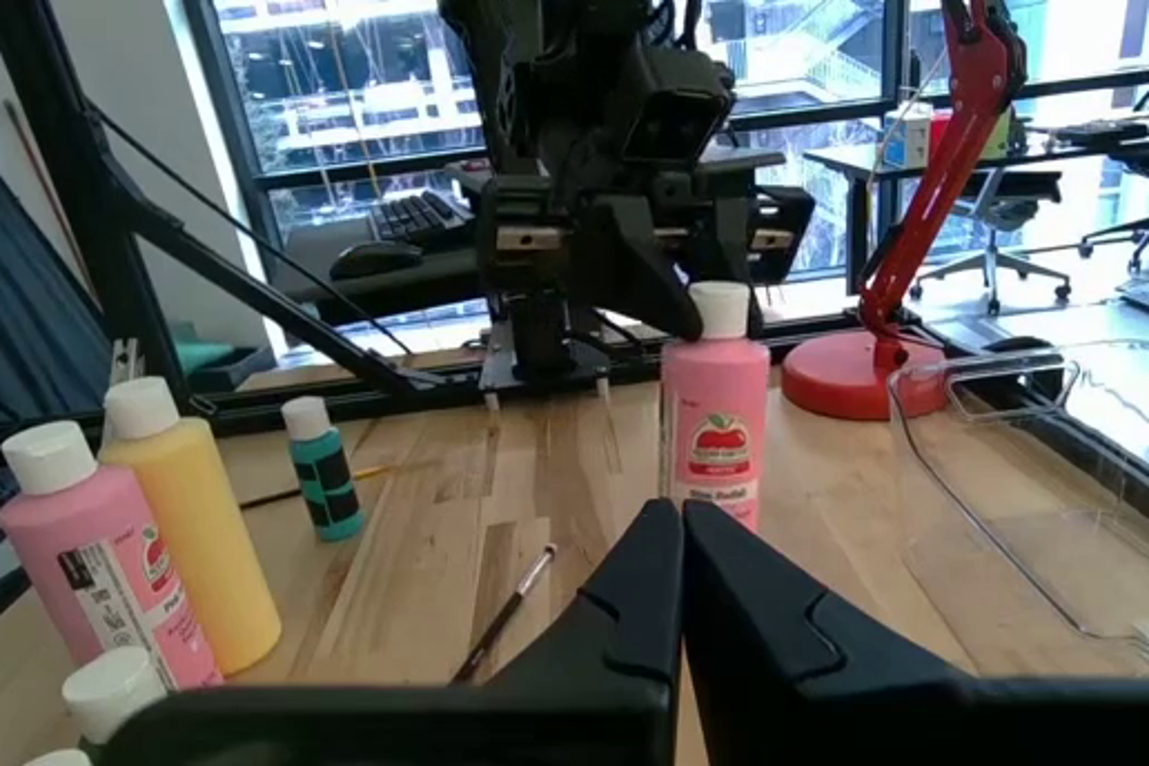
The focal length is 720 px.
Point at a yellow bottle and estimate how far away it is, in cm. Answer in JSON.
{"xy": [163, 446], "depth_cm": 34.6}
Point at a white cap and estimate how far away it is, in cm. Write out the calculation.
Location: (50, 453)
Opposite edges: (36, 427), (63, 488)
Size in pixels = √((63 - 36)² + (488 - 427)²) = 67 px
Actual size ≈ 2.8 cm
Distance = focal length × actual size / size in pixels = 720 × 2.8 / 67 = 30.1 cm
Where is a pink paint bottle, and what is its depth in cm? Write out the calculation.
Location: (718, 368)
Opposite edges: (662, 400), (764, 407)
Size in pixels = √((764 - 662)² + (407 - 400)²) = 102 px
Actual size ≈ 4.6 cm
Distance = focal length × actual size / size in pixels = 720 × 4.6 / 102 = 32.5 cm
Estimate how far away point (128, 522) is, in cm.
31.6
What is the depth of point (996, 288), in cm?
345.3
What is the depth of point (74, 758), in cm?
22.2
